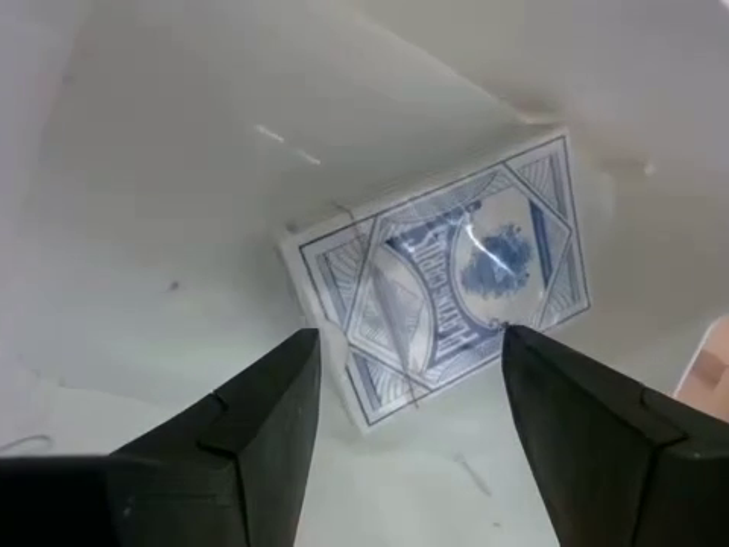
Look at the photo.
* **range to the spot at pixel (497, 85):** 6 in.
* **measured distance the blue-backed card deck located at (447, 287) to the spot at pixel (79, 313):** 4 in.
* **distance the spot at pixel (116, 409) to the spot at pixel (391, 417):** 3 in.
* **the blue-backed card deck located at (447, 287) distance to camera:** 6 in.
* **Euclidean distance the spot at pixel (272, 94) to the spot at pixel (497, 85):** 3 in.
